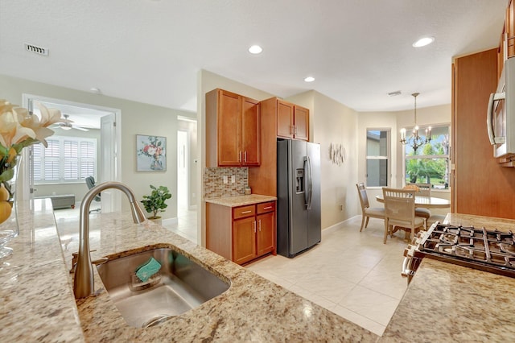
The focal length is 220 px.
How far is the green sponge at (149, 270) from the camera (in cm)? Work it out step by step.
Endpoints: (138, 278), (158, 261)
Real span ≈ 12.3 cm
Span in pixels = sqrt((158 - 138)^2 + (278 - 261)^2) = 26 px
Distance = focal length * real span / span in pixels = 220 * 12.3 / 26 = 104.1 cm
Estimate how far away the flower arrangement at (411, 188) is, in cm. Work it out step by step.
Endpoints: (403, 186), (419, 189)
Real span ≈ 31.5 cm
Span in pixels = sqrt((419 - 403)^2 + (189 - 186)^2) = 16 px
Distance = focal length * real span / span in pixels = 220 * 31.5 / 16 = 433.1 cm
